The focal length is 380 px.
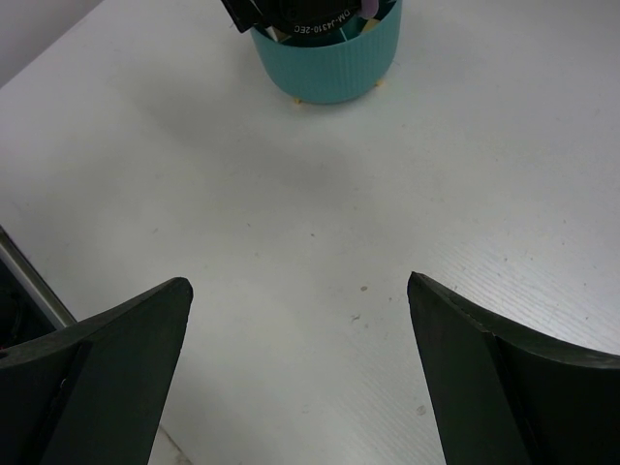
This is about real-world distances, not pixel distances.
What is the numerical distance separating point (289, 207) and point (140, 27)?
33.6 centimetres

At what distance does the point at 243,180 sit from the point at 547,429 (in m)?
0.361

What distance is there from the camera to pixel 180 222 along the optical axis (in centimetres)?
39.0

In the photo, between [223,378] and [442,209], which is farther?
[442,209]

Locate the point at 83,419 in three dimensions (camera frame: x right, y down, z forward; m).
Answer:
(-0.048, 0.039, 0.080)

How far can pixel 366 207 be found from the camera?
0.367 metres

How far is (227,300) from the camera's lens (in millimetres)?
355

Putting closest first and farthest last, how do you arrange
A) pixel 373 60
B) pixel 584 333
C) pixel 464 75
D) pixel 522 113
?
pixel 584 333 → pixel 373 60 → pixel 522 113 → pixel 464 75

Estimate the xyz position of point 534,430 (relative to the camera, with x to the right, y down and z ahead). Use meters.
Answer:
(0.039, 0.034, 0.066)

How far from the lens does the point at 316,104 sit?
41.4 cm

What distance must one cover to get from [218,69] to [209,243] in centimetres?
21.8

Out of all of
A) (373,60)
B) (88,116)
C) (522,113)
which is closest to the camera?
(373,60)

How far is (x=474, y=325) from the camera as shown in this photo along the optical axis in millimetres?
91

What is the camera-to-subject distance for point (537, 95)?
38.1cm

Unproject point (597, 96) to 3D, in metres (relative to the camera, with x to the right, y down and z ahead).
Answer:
(0.280, -0.136, 0.372)

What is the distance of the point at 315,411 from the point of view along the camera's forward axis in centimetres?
31.4

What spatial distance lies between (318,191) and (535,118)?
22.5 centimetres

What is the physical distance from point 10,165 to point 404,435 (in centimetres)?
51.6

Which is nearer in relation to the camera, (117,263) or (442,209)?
(442,209)

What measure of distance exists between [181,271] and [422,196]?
0.797 feet

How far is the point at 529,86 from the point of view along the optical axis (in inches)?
15.19

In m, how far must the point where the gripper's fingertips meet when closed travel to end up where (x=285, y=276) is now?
0.208

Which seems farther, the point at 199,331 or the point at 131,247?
the point at 131,247

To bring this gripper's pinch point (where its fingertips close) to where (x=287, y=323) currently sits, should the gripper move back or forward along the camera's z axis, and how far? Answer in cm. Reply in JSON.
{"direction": "forward", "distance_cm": 19.2}

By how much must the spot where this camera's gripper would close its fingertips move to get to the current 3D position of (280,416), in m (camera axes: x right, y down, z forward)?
(-0.021, 0.131, 0.167)

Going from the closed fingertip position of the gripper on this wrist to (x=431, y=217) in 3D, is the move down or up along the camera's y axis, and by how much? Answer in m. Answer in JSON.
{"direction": "up", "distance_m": 0.036}

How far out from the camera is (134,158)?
1.394ft
